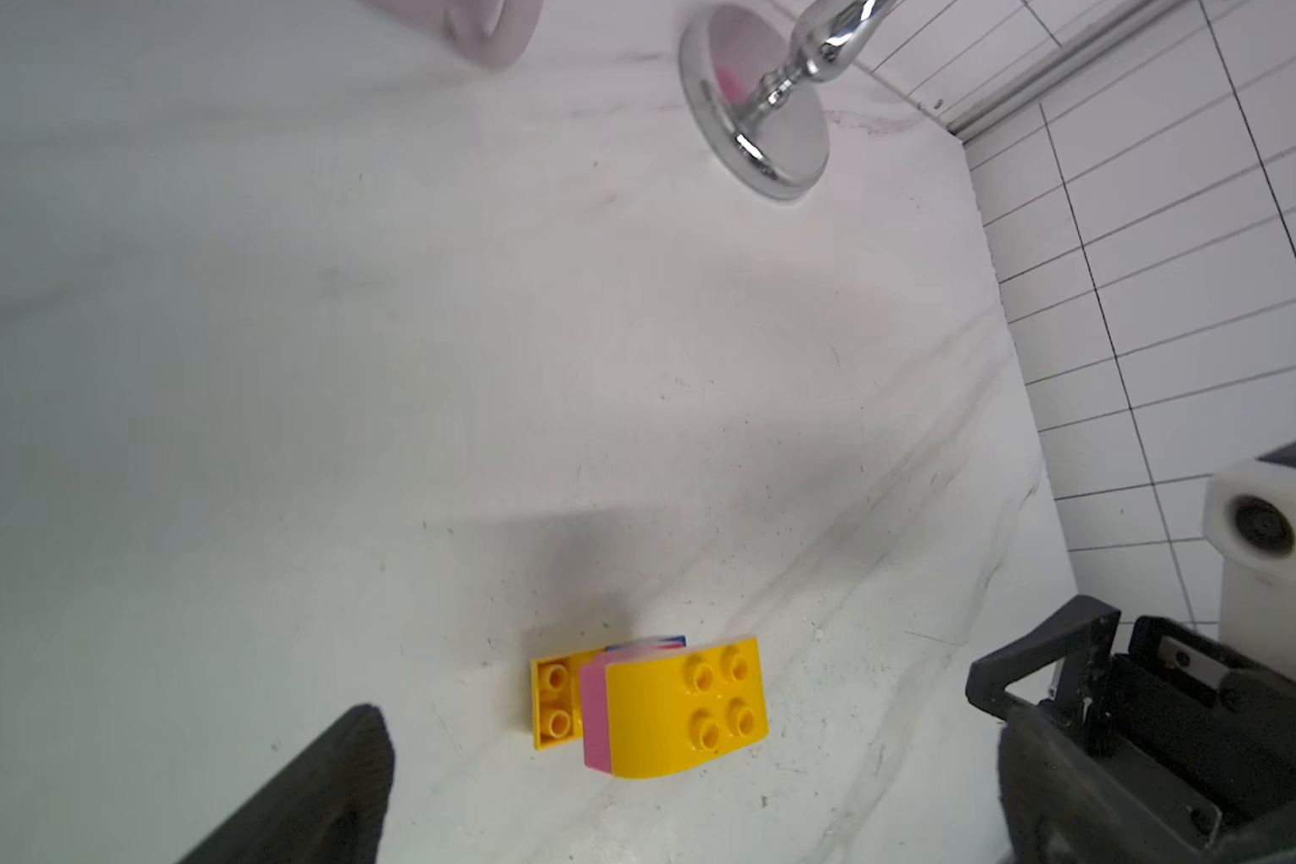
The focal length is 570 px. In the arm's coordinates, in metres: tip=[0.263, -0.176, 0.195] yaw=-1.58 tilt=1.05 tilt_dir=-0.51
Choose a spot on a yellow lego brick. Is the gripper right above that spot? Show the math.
Yellow lego brick: pixel (684, 701)
Going straight down, the gripper lands at: (404, 699)
Error right in the image ~ 0.066 m
Error up in the image ~ 0.001 m
Image right, in the arm's axes = (cos(yaw), sin(yaw)) = (cos(-1.58), sin(-1.58)) = (-0.009, -1.000)
Image up, in the arm's axes = (-sin(yaw), cos(yaw)) = (1.000, -0.009)
Move = error right * image right + error up * image up = 0.066 * (-0.009, -1.000) + 0.001 * (1.000, -0.009) = (0.000, -0.066) m
Goal = tip + move = (0.263, -0.176) + (0.000, -0.066) = (0.263, -0.242) m
Length of the move = sqrt(0.000**2 + (-0.066)**2) = 0.066 m
Lined up (within 0.02 m)? 0.066 >= 0.02, so no
